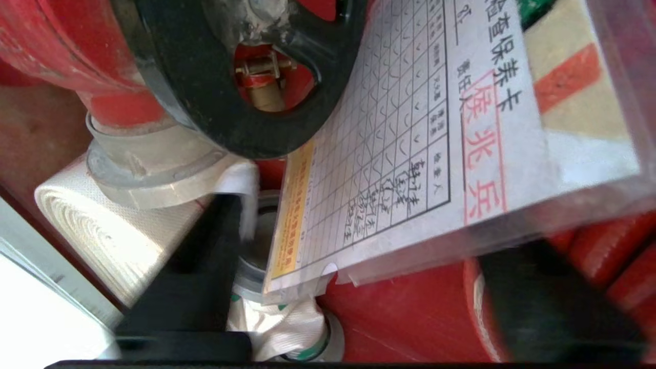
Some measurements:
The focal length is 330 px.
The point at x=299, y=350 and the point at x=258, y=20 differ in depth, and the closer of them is the point at x=258, y=20.
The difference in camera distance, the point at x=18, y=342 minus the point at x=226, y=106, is fifteen inches.
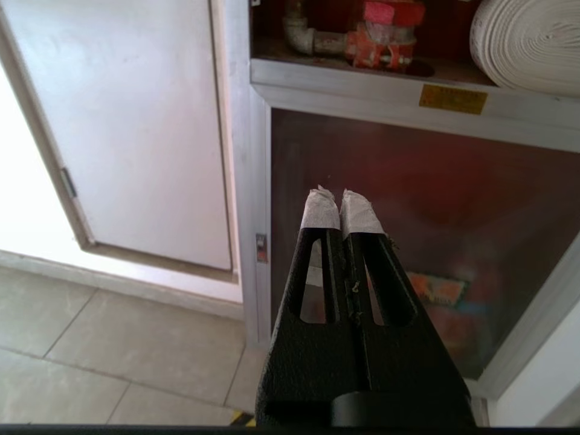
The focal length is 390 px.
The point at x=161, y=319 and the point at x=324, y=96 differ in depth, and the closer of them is the point at x=324, y=96.
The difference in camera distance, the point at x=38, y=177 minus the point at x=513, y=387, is nine inches.
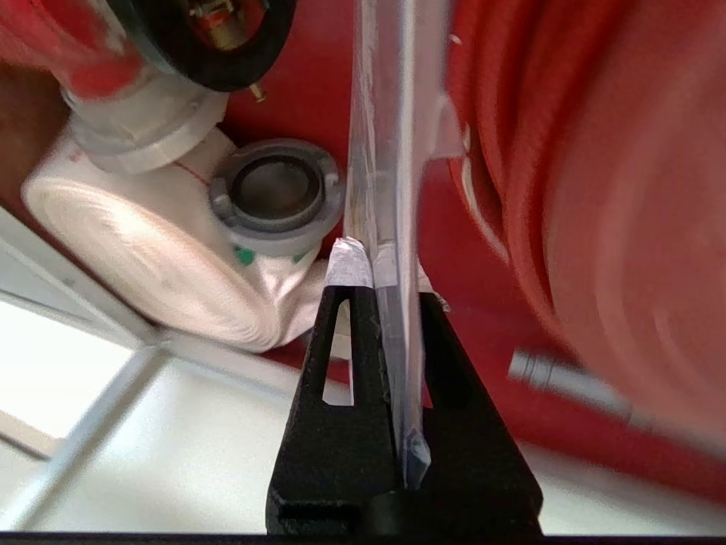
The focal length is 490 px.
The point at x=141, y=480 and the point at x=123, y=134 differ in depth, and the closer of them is the point at x=123, y=134.
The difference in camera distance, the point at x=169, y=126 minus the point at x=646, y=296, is three inches.
